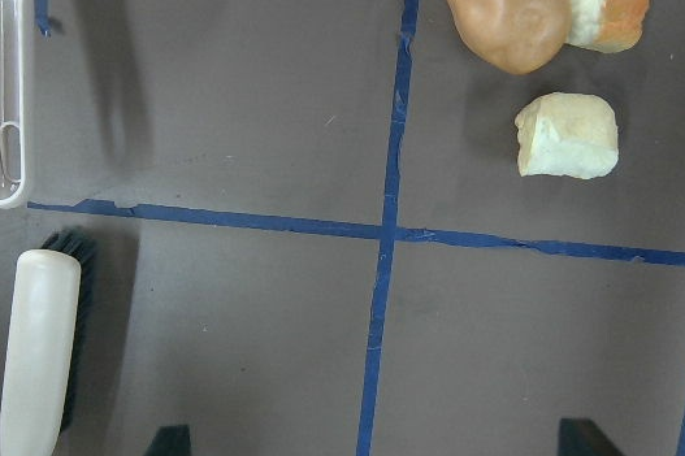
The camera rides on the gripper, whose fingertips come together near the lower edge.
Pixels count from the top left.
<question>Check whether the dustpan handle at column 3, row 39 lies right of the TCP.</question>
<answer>nope</answer>
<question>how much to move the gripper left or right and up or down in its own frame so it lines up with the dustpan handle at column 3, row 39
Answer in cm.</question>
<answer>left: 19.3 cm, then up: 13.7 cm</answer>
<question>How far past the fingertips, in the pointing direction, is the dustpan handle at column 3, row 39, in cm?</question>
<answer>approx. 19.4 cm</answer>
